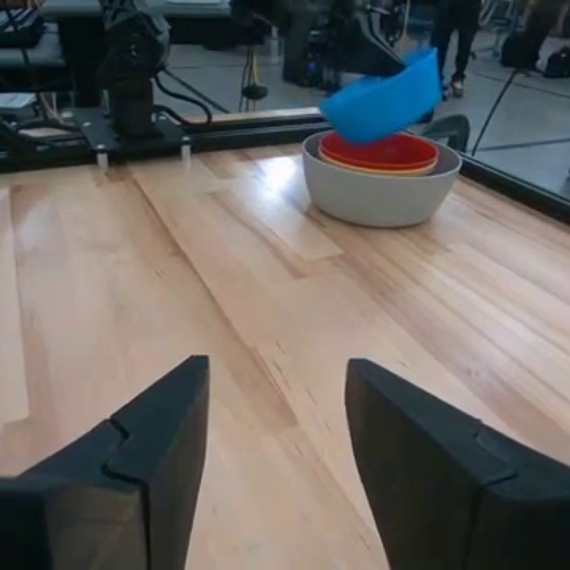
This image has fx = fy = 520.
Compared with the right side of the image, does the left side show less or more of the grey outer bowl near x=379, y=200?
less

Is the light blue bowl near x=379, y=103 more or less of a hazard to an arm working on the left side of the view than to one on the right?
less

